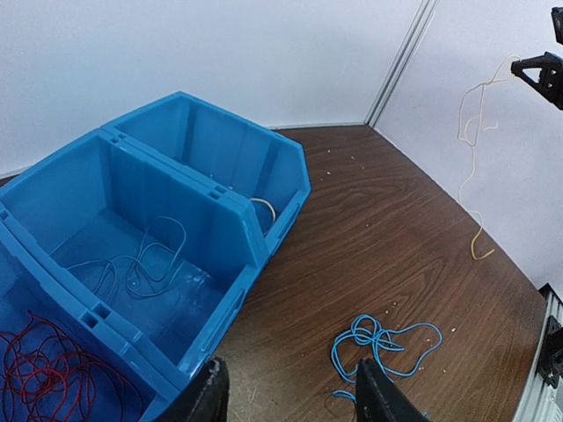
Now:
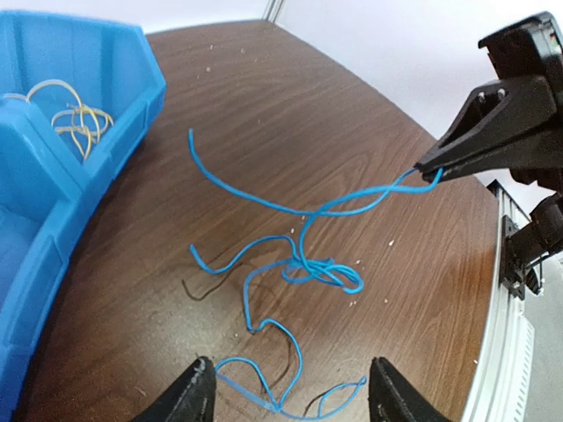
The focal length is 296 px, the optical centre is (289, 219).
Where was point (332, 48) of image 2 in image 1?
[421, 158]
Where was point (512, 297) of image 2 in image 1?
[546, 385]
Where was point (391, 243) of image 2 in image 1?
[453, 329]
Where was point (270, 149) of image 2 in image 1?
[375, 248]
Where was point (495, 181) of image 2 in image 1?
[547, 285]
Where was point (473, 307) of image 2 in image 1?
[510, 387]
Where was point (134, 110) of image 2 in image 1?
[291, 208]
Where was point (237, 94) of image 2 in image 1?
[351, 199]
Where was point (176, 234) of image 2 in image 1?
[310, 302]
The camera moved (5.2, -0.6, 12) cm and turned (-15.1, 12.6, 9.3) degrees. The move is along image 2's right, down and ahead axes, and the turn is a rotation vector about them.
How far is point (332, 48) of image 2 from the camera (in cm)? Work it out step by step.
Match in image 1: (421, 158)
Lens distortion: too large to triangulate
Estimated depth: about 62.7 cm
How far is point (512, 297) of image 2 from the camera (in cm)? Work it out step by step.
Match in image 1: (546, 385)
Lens distortion: too large to triangulate
Estimated depth: about 37.4 cm
